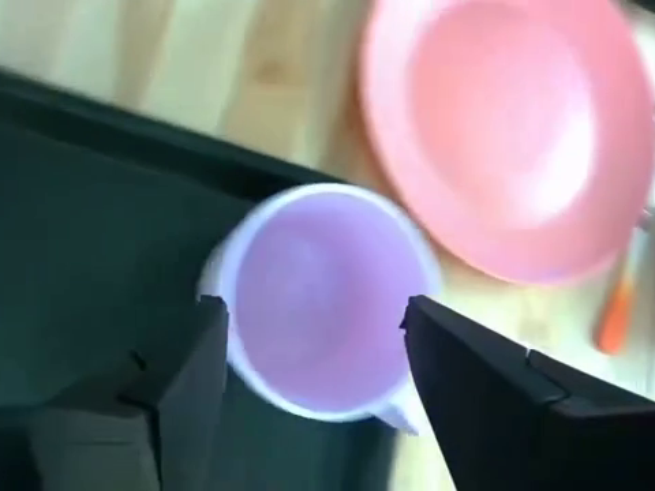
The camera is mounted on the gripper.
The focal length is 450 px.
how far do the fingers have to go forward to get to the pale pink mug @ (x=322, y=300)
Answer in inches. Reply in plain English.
The axial distance from the jaws to the pale pink mug @ (x=322, y=300) is 4.5 in.

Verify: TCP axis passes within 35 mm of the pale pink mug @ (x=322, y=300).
no

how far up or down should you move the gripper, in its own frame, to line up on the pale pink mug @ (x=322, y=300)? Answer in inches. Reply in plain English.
The up/down offset of the pale pink mug @ (x=322, y=300) from the tool axis, in the end effector's frame, is 2.2 in down.

